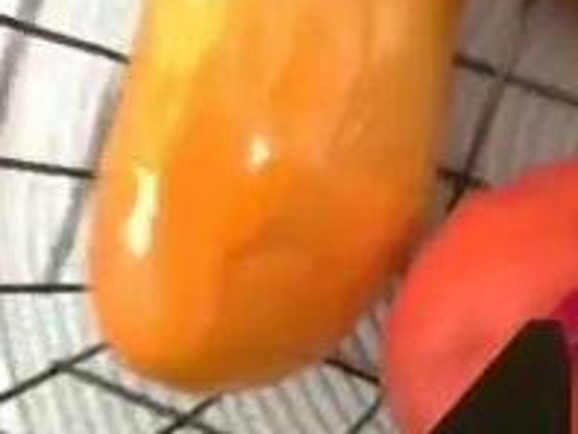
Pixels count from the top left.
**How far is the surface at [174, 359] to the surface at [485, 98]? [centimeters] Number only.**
8.8

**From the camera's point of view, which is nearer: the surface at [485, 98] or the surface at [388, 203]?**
surface at [388, 203]

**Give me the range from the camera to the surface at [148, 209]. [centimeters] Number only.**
17.8

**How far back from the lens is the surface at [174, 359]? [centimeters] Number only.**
18.1

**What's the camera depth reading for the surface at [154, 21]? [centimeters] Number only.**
18.4

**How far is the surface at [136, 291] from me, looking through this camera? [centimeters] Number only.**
18.1

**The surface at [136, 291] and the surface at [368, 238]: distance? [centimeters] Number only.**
4.3

